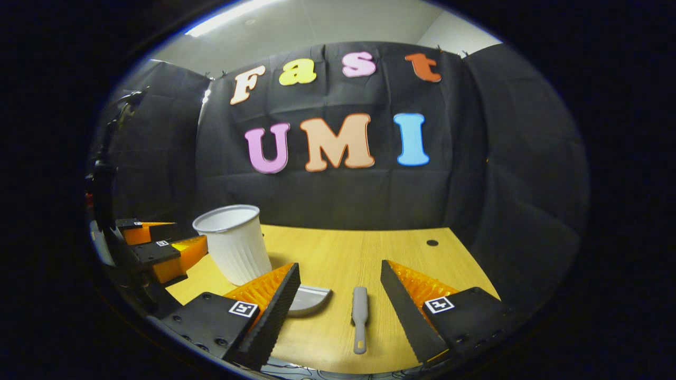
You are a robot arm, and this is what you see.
The scene depth at the spot at pixel 235,113 is 61 centimetres.
The spot at pixel 468,144 lies at a distance from the spot at pixel 210,101 of about 128 centimetres.
The spot at pixel 433,305 is at a depth of 6 centimetres.
Of the pair the spot at pixel 210,101 and the spot at pixel 468,144, the one farther out is the spot at pixel 210,101.
